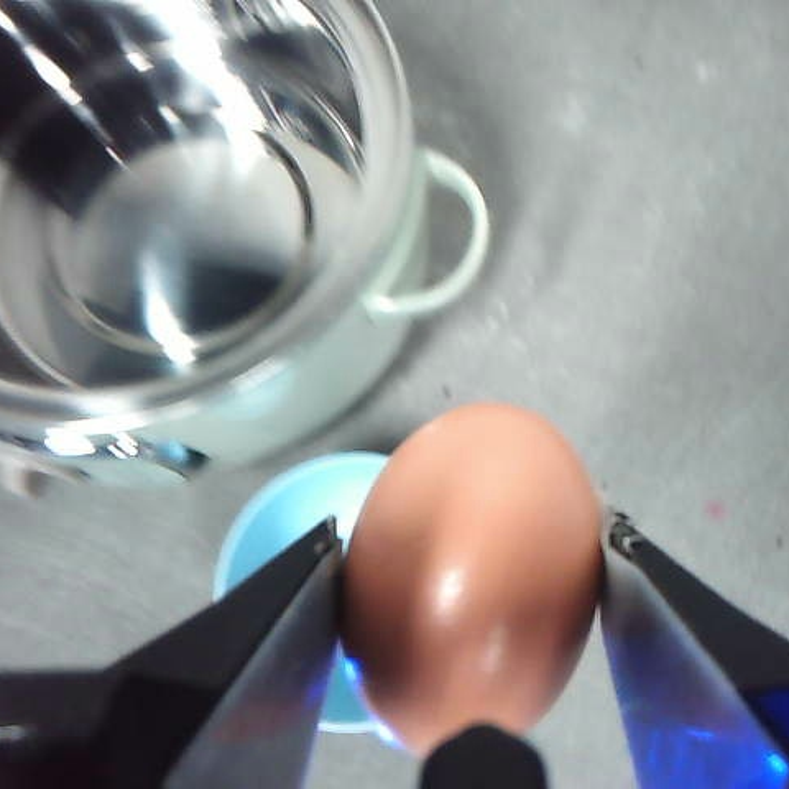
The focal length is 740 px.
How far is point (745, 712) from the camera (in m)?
0.077
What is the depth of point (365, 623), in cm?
11.3
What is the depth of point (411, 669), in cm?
10.6
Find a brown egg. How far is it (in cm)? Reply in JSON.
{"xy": [475, 558], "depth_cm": 10.7}
